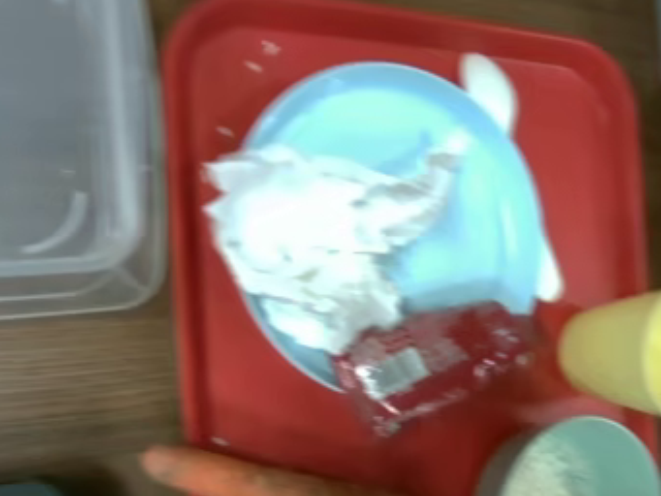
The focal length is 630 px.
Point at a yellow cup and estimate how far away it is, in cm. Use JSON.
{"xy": [632, 369], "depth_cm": 33.4}
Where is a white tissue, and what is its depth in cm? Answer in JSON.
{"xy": [314, 214], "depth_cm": 30.2}
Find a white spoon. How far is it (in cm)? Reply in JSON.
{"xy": [483, 78], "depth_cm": 37.5}
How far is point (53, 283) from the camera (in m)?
0.291
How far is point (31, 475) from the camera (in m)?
0.292
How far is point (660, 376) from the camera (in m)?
0.362
